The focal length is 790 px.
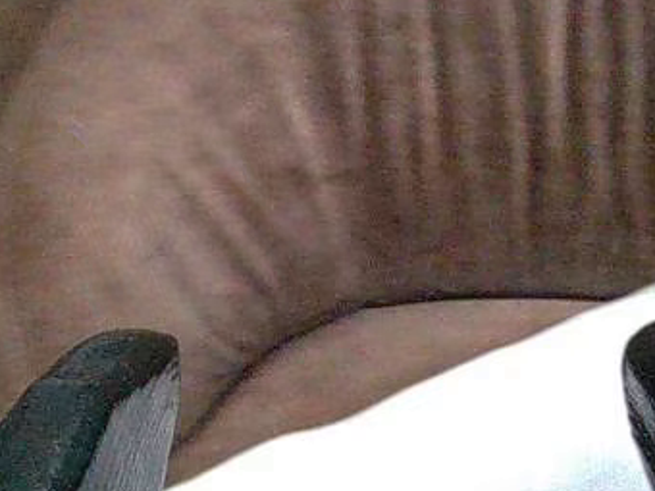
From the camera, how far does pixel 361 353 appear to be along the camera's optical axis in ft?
2.10

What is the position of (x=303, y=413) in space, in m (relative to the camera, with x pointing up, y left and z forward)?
(-0.128, 0.019, 0.592)

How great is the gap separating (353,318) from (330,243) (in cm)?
8.3

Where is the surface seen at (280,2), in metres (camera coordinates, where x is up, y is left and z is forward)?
(0.175, 0.034, 0.574)

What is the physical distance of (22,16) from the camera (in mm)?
522

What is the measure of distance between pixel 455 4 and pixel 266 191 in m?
0.20

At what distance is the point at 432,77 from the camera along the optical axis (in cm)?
59.2

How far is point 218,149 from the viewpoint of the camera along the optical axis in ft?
1.83

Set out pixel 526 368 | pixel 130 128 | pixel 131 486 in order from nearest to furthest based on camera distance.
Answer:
1. pixel 131 486
2. pixel 526 368
3. pixel 130 128

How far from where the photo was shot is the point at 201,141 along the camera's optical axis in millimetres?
548

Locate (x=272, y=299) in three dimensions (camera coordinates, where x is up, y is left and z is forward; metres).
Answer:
(-0.043, 0.044, 0.617)

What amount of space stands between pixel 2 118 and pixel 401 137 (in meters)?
0.28

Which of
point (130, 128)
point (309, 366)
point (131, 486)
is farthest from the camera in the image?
point (309, 366)

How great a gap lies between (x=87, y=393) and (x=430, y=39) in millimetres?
544

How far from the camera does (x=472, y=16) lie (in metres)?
0.58

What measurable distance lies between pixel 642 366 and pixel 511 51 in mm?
524

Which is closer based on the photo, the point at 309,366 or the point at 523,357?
the point at 523,357

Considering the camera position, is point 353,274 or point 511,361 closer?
point 511,361

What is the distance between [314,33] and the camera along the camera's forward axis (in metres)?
0.58

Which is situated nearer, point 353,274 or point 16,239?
point 16,239

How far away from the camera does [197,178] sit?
21.60 inches

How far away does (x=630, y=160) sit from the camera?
592 mm

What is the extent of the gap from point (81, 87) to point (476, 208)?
0.31 meters
